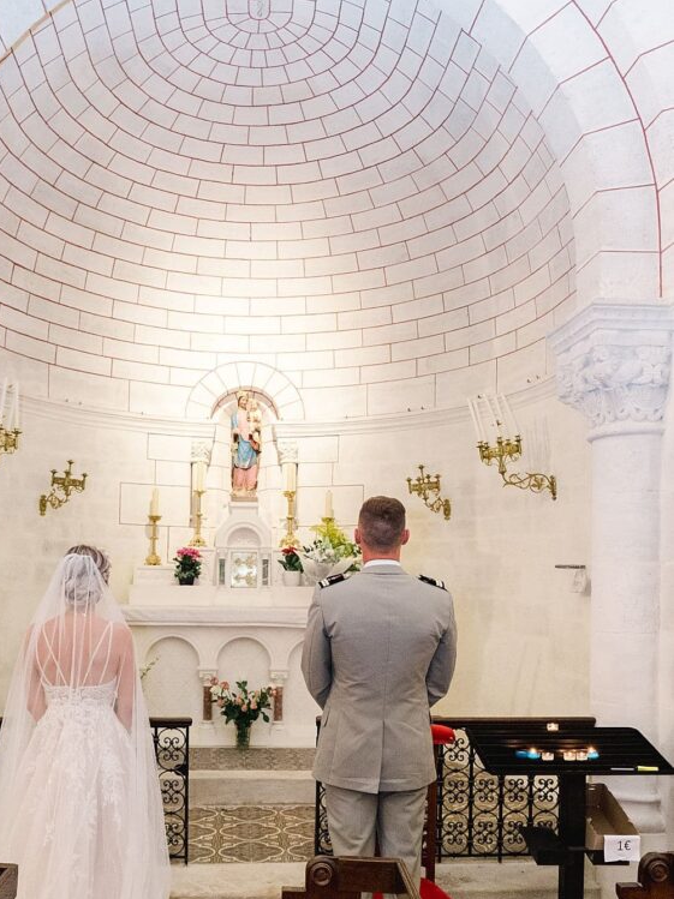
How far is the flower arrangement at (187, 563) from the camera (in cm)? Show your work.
Edges: (188, 546), (188, 585)
Physical size ≈ 37.7 cm
Size in pixels = 585 − 546 = 39 px
Focal length ≈ 830 px
Depth = focal length × physical size ÷ size in pixels = 830 × 37.7 ÷ 39 = 802.3 cm
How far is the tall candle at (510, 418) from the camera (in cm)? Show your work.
Edges: (501, 395), (514, 436)
Physical size ≈ 36.3 cm
Size in pixels = √((514 − 501)² + (436 − 395)²) = 43 px
Depth = focal length × physical size ÷ size in pixels = 830 × 36.3 ÷ 43 = 700.7 cm
